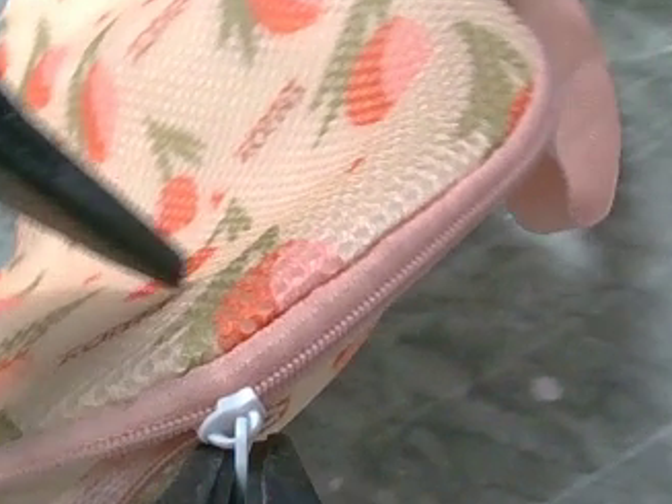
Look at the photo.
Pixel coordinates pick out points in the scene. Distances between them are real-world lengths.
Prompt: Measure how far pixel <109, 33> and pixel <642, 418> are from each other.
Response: 17.0 centimetres.

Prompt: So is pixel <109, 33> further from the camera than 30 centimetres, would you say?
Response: No.

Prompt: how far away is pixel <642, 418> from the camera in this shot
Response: 24.5 centimetres.

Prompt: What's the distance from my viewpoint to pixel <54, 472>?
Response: 13.9 centimetres.

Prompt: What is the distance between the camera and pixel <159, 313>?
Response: 14.5 centimetres.

